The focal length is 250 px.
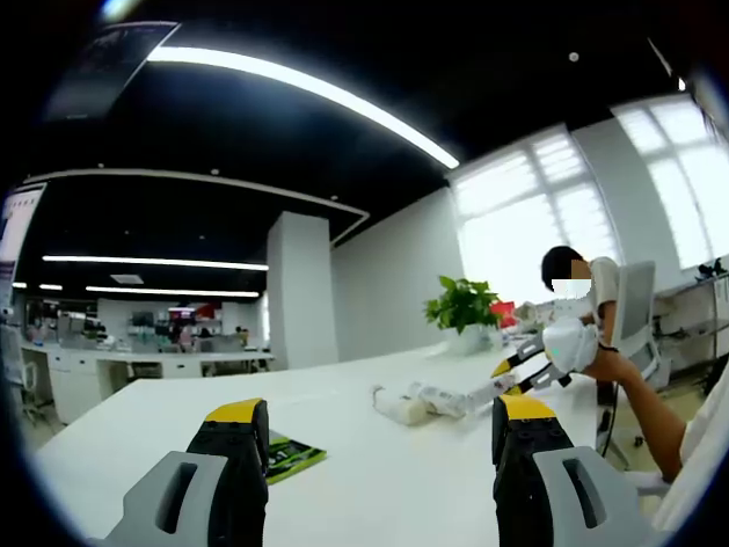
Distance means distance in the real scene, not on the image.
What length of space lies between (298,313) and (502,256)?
7.924ft

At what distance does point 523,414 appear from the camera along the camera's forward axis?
0.243ft

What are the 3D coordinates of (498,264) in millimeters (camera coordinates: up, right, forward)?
(106, 1381, 2268)

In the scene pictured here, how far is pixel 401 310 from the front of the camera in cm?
315.4

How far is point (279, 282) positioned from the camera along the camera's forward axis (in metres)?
2.992

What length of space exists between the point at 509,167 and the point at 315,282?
9.017 feet

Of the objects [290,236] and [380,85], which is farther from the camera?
[290,236]

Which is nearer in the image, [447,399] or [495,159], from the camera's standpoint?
[447,399]

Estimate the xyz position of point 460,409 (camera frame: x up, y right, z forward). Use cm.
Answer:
(-18.8, 13.3, 28.4)

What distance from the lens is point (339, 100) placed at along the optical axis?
1518 millimetres

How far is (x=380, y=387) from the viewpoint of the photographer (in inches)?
17.53

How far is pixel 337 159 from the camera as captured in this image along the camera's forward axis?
256.0cm

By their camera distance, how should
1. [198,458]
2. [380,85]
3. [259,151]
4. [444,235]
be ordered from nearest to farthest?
[198,458] → [380,85] → [259,151] → [444,235]

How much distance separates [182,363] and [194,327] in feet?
9.697

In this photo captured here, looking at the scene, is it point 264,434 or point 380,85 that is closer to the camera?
point 264,434

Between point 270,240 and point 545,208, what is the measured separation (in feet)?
11.600

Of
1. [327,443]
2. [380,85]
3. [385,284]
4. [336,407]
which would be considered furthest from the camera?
[385,284]

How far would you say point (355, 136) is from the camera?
7.396ft

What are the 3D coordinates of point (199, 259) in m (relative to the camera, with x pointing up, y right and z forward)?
(0.341, -3.308, 4.138)

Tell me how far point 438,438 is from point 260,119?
254.7 centimetres

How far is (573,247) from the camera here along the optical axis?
1.667m

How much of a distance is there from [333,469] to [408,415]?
0.153m

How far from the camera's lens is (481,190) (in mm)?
2473
